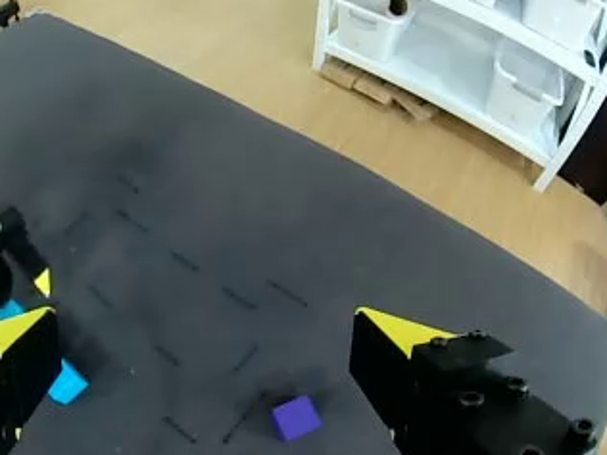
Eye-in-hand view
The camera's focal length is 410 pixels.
Determine the distance from the point at (479, 369) to the purple cube at (296, 415). I need it in centimeters.
25.6 cm
Which is more close to camera, the purple cube at (296, 415) or the point at (388, 148)?
The purple cube at (296, 415)
The point at (540, 100) — depth, in centimeters?
124.7 cm
Of the point at (479, 369) and the point at (419, 210), which sits deeper in the scene?
The point at (419, 210)
